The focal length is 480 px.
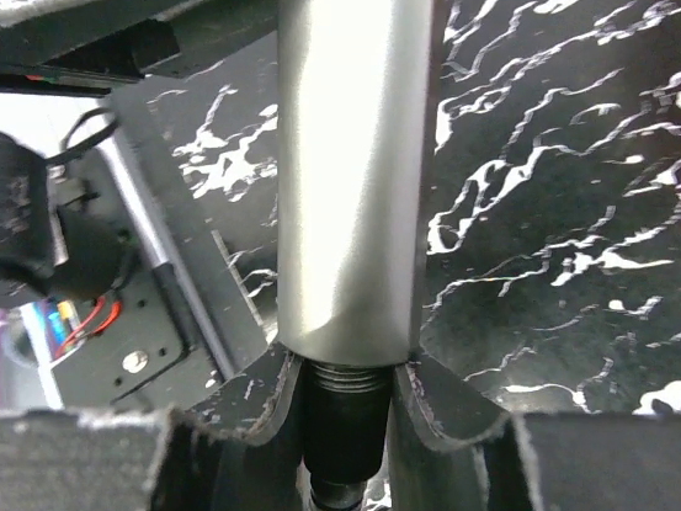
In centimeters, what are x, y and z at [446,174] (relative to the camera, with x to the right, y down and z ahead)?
(7.0, -5.4, 31.7)

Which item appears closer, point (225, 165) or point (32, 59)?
point (32, 59)

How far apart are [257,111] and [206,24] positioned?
264mm

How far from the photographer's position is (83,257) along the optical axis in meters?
0.316

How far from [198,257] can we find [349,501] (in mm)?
278

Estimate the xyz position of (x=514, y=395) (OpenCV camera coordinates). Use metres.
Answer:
(0.102, 0.082, 0.279)

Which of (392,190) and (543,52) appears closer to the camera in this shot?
(392,190)

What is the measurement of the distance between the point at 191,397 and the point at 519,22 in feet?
1.117

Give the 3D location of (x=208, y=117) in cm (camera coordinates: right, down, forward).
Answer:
(-10.3, -10.7, 37.9)

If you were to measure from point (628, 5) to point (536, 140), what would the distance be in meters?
0.109

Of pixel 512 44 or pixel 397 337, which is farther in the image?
pixel 512 44

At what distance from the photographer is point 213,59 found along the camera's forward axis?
0.419 feet

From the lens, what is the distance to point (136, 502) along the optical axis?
3.1 cm

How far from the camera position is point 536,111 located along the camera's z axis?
309 millimetres

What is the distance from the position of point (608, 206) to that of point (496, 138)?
81 millimetres

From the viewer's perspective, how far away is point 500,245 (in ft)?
0.979

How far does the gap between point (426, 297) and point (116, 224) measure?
0.241 meters

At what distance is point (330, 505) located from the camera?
0.349 ft

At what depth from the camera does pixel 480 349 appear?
28.9cm

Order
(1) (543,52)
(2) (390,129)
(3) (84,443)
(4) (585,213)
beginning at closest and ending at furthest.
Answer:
1. (3) (84,443)
2. (2) (390,129)
3. (4) (585,213)
4. (1) (543,52)

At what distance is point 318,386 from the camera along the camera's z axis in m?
0.094

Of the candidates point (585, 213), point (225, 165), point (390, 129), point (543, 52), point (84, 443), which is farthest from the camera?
point (225, 165)

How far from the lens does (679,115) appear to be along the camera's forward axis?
0.933ft
